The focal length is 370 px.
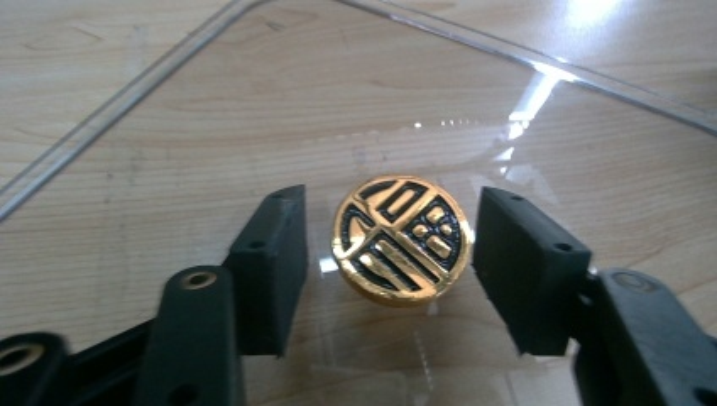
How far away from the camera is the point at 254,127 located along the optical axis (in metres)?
0.144

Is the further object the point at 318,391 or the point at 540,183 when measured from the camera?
the point at 540,183

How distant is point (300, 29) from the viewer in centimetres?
17.6

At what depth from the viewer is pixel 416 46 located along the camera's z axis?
0.173m

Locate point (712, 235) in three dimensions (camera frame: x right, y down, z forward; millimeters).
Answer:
(123, 11, 127)

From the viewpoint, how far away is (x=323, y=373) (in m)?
0.101

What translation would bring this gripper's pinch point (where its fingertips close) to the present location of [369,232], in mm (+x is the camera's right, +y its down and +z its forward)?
(-7, -1, -27)

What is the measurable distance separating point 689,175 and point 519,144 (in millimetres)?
64

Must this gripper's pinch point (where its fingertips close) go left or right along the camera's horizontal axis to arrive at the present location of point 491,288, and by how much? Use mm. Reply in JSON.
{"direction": "right", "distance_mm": 23}

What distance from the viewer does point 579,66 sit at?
0.556 feet

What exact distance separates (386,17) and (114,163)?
0.455 ft

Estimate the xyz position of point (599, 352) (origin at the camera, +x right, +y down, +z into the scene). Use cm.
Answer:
(4.2, 2.6, 6.4)

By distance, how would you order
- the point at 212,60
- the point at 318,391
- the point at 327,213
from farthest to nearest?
1. the point at 212,60
2. the point at 327,213
3. the point at 318,391

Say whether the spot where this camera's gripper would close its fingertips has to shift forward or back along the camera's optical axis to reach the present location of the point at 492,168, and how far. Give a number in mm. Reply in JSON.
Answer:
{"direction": "forward", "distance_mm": 25}

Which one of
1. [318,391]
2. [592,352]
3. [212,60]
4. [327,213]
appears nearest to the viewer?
[592,352]

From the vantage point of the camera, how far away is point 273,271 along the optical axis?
0.068m

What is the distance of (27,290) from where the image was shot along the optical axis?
110 millimetres

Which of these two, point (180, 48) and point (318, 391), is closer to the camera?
point (318, 391)

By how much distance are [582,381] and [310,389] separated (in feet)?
0.215

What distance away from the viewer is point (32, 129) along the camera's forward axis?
141 millimetres

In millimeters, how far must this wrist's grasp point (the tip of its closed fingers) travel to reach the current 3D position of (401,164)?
33

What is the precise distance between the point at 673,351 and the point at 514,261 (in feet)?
0.102

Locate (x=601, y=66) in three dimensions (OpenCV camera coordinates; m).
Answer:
(0.113, -0.064, 0.170)

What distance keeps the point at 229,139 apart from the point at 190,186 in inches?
0.94

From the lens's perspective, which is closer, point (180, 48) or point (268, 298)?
point (268, 298)

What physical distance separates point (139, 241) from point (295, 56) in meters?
0.101

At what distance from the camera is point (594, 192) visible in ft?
0.440
